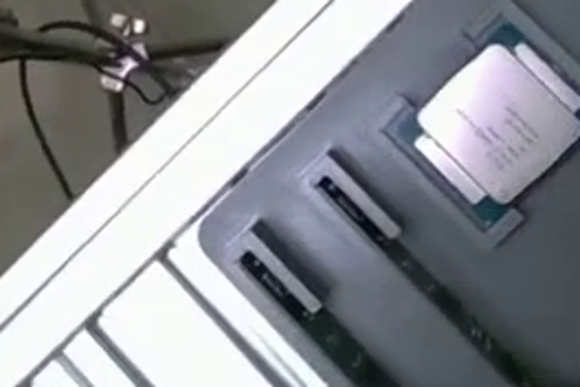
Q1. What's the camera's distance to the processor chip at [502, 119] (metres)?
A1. 0.281 metres

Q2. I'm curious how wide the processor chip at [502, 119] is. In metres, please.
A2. 0.048 metres

